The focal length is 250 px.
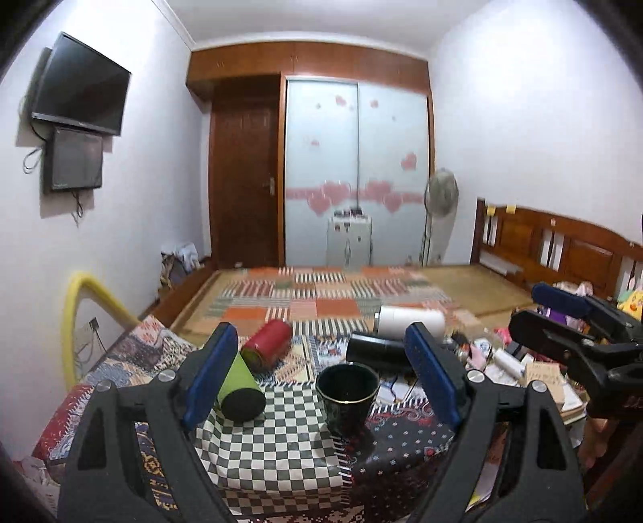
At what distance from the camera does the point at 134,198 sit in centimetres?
131.4

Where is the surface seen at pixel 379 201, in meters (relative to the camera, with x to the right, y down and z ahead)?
(0.558, -0.561, 2.326)

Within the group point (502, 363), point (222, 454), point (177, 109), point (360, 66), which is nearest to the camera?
point (222, 454)

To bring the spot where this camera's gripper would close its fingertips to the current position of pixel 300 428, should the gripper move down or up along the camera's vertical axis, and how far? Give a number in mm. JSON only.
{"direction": "down", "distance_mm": 194}

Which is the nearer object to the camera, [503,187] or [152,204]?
[503,187]

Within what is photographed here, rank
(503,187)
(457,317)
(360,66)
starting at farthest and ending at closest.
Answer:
1. (360,66)
2. (503,187)
3. (457,317)

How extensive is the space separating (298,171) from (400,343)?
2079mm

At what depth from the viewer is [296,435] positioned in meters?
0.27

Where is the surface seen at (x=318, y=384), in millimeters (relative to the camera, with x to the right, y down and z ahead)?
(-4, 146, 263)

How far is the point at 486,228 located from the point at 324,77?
6.473 ft

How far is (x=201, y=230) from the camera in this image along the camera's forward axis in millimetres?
2727

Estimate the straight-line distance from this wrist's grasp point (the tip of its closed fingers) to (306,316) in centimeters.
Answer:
87.0

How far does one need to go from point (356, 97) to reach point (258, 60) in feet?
3.46

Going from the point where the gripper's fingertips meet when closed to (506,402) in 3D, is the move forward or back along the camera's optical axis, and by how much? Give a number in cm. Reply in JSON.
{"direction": "back", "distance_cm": 7.4}

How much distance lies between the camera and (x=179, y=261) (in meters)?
1.78

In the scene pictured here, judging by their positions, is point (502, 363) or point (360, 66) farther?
point (360, 66)

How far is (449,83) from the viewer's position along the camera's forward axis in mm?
1672

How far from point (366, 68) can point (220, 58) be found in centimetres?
148.1

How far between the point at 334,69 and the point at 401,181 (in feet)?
4.36

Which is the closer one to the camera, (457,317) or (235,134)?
(457,317)

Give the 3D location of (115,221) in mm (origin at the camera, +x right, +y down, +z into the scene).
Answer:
(-1278, -234, 1116)

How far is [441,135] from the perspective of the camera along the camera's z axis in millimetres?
2039

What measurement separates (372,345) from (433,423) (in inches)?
6.57

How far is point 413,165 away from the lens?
7.371 feet

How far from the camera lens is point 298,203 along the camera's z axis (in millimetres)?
2274

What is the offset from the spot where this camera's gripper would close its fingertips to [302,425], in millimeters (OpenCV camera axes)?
(-27, 192, 153)

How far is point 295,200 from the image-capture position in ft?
7.44
